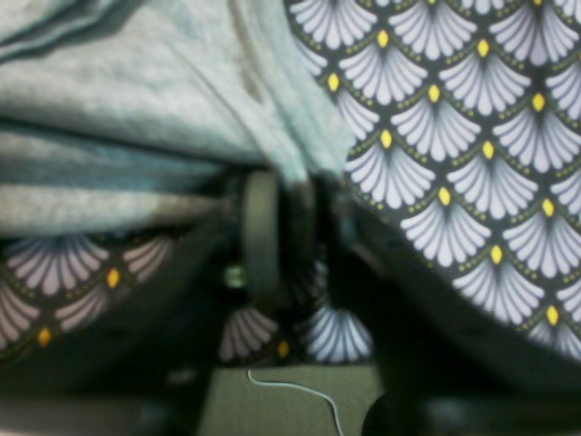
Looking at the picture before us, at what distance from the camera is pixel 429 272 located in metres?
0.07

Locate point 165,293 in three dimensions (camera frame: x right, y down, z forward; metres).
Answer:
(-0.025, 0.015, 0.068)

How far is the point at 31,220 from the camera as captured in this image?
0.10 metres

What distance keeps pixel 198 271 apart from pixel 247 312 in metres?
0.04

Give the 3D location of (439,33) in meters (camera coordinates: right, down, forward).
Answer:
(0.057, -0.070, 0.124)

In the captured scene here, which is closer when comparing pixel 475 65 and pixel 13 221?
pixel 13 221

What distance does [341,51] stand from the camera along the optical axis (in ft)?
0.40

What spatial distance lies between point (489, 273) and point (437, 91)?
7.0 centimetres

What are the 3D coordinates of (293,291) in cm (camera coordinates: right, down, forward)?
(0.1, 2.3, 10.6)

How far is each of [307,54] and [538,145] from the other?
3.64 inches

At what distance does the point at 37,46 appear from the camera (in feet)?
0.34

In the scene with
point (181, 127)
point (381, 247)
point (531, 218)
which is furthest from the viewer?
point (531, 218)

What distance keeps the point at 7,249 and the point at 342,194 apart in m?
0.11

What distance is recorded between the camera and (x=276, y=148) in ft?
0.34

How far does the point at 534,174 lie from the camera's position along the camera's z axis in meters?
0.12

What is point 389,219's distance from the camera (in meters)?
0.12

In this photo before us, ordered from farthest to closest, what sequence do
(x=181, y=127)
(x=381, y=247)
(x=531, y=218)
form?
(x=531, y=218), (x=181, y=127), (x=381, y=247)

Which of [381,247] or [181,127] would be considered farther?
[181,127]

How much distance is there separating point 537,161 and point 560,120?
0.02 meters

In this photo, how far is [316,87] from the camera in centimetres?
10.8

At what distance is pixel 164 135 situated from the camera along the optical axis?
0.326ft

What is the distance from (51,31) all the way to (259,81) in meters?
0.07
